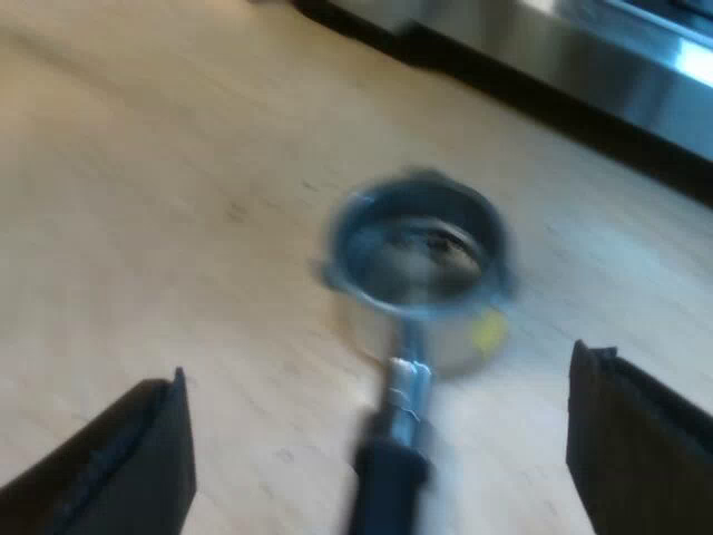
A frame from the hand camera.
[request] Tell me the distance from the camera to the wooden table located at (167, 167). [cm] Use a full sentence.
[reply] From the lens, the wooden table located at (167, 167) is about 28.5 cm away.
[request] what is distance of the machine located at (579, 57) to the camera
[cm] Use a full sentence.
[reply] Along the camera's viewing axis, the machine located at (579, 57) is 26.3 cm out.
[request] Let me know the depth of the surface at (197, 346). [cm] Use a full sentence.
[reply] Along the camera's viewing axis, the surface at (197, 346) is 23.9 cm out.
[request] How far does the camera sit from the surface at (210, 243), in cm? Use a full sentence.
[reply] The distance from the camera to the surface at (210, 243) is 26.4 cm.
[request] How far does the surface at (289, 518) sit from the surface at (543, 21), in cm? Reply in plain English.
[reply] Straight-line distance, the surface at (543, 21) to the surface at (289, 518): 20.2 cm.
